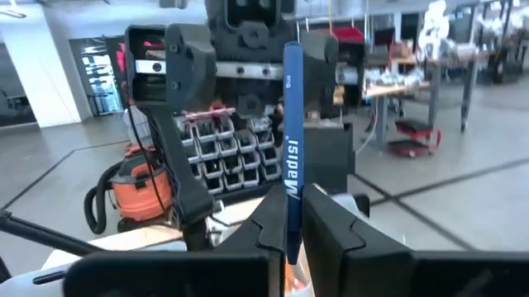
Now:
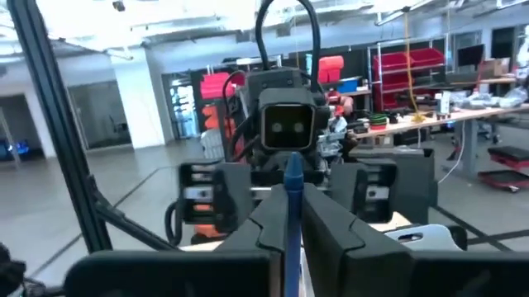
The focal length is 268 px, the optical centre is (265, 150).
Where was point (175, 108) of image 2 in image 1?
[92, 80]
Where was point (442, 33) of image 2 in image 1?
[362, 13]
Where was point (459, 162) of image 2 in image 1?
[373, 134]
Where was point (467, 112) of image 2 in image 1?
[379, 89]
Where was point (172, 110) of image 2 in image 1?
[87, 82]
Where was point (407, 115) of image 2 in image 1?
hidden
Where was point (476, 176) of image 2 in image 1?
[386, 146]
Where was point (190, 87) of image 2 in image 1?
[107, 57]
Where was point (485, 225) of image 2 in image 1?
[391, 186]
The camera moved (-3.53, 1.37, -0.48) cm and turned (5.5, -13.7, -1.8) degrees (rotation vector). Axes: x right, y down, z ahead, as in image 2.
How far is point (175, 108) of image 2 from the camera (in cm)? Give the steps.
Same point in image 1: (92, 80)
Lens distortion: small
With the camera's turn undone = (92, 80) rotated by (-5.5, 13.7, 1.8) degrees = (176, 109)
Disparity in x = 176 − 175 = 1 px, too small to triangulate
Depth ≈ 520.5 cm
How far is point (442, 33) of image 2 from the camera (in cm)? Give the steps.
Same point in image 1: (362, 13)
Lens distortion: small
With the camera's turn undone = (362, 13) rotated by (-5.5, 13.7, 1.8) degrees = (441, 34)
Disparity in x = 441 − 442 = -1 px, too small to triangulate
Depth ≈ 457.5 cm
